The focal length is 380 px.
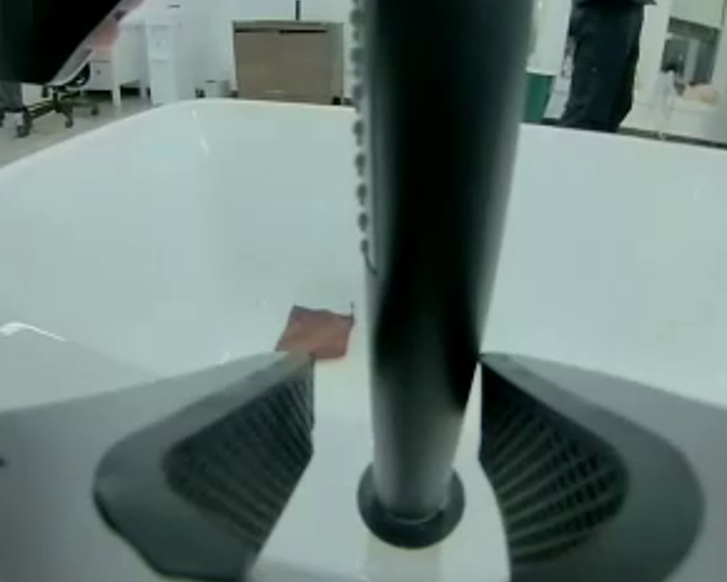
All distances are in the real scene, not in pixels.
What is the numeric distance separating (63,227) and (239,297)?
0.37 metres

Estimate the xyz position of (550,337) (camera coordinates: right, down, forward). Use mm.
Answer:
(390, 115, 775)

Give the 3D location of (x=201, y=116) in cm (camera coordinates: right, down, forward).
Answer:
(-34.8, -34.2, 70.3)

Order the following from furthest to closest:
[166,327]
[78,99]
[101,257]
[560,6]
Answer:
[78,99] → [560,6] → [166,327] → [101,257]

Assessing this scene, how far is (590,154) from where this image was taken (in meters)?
0.60

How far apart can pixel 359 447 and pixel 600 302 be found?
54.9 cm

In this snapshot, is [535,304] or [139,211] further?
[535,304]

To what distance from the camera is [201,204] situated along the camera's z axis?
73.0 centimetres

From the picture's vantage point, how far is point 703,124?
240.8cm

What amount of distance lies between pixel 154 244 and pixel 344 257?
36.4 centimetres

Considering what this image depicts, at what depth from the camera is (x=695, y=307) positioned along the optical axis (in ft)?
2.23

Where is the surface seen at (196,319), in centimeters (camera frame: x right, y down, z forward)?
(-31.5, 6.5, 72.3)

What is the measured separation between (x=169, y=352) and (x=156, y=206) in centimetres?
26.2

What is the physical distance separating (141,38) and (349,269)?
3.51 metres

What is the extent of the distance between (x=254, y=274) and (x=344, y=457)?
1.315 ft

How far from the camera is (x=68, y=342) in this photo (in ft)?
1.72

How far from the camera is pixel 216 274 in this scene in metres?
0.77

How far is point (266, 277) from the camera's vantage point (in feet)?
2.64

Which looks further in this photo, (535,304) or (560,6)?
(560,6)

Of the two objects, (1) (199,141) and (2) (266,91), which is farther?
(2) (266,91)

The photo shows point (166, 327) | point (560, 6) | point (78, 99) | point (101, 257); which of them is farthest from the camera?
point (78, 99)

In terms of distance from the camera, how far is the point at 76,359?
1.781ft

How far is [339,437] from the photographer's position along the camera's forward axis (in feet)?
2.04
